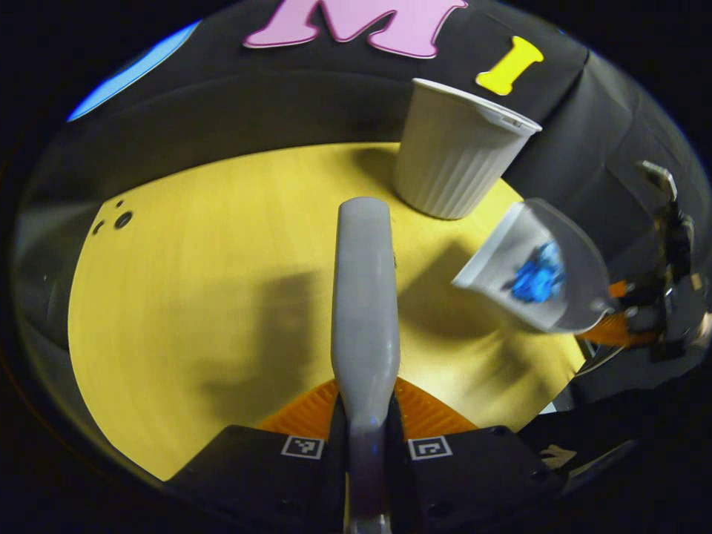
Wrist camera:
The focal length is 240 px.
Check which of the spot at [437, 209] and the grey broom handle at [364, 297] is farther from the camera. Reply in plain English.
Comparing the grey broom handle at [364, 297] and the spot at [437, 209], the more distant object is the spot at [437, 209].
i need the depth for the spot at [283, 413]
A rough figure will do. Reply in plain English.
Along the camera's viewing axis, the spot at [283, 413] is 9 cm out.
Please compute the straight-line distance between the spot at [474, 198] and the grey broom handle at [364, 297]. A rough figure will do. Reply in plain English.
Between the spot at [474, 198] and the grey broom handle at [364, 297], the distance is 28 cm.
